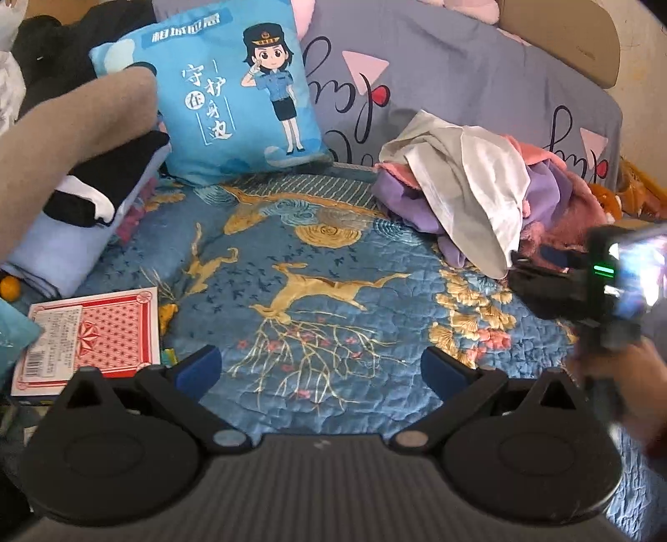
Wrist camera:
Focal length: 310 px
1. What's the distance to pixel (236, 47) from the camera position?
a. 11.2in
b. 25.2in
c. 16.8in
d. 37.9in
c
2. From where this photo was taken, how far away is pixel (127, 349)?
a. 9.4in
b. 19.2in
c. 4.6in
a
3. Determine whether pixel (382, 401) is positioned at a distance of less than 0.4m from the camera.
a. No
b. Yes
b
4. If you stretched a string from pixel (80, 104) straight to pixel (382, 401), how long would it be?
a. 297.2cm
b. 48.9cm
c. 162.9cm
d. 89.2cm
b
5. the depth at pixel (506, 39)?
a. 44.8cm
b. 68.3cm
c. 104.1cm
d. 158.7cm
a
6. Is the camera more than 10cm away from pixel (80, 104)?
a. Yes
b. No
a
